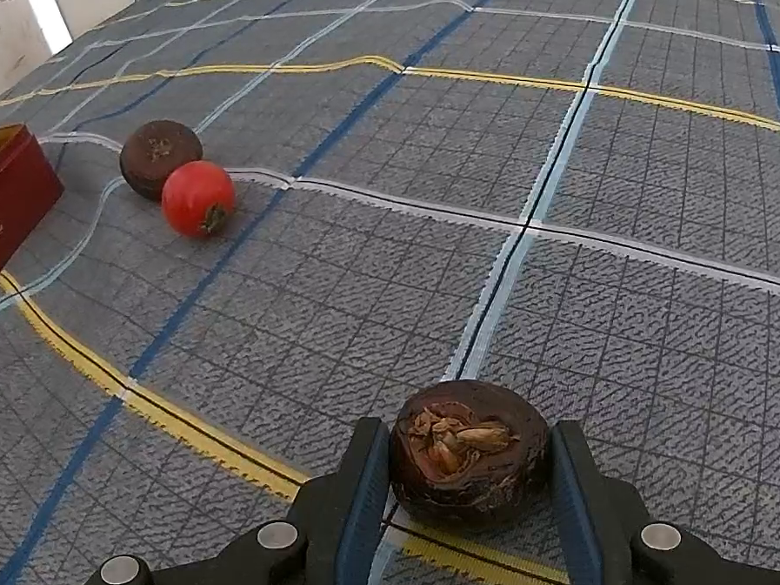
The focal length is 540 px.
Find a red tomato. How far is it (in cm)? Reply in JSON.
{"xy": [200, 198], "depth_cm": 18.8}
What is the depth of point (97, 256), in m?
0.204
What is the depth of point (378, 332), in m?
0.160
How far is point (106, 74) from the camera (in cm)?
40.0
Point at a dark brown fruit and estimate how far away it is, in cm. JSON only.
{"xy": [470, 458], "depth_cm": 11.1}
